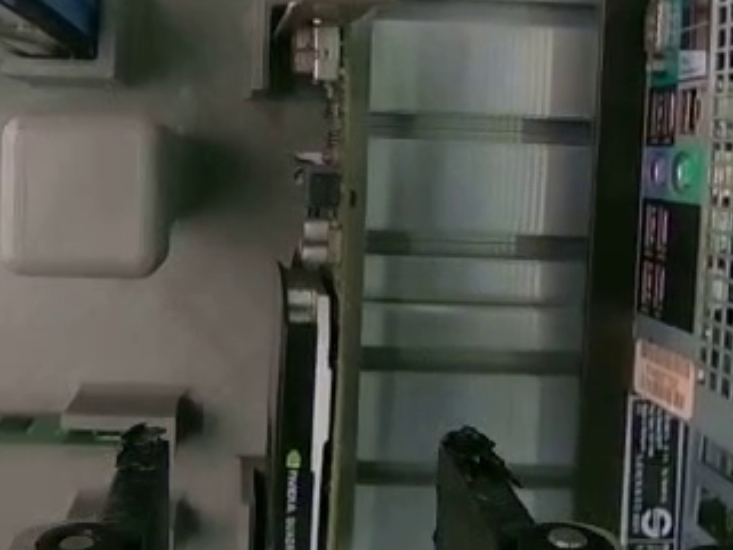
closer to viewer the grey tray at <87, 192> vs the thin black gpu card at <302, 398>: the grey tray
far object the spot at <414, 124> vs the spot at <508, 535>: the spot at <414, 124>
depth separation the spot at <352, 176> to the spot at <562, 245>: 3.6 inches
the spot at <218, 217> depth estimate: 11.6 inches
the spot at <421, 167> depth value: 12.1 inches
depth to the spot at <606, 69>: 11.5 inches
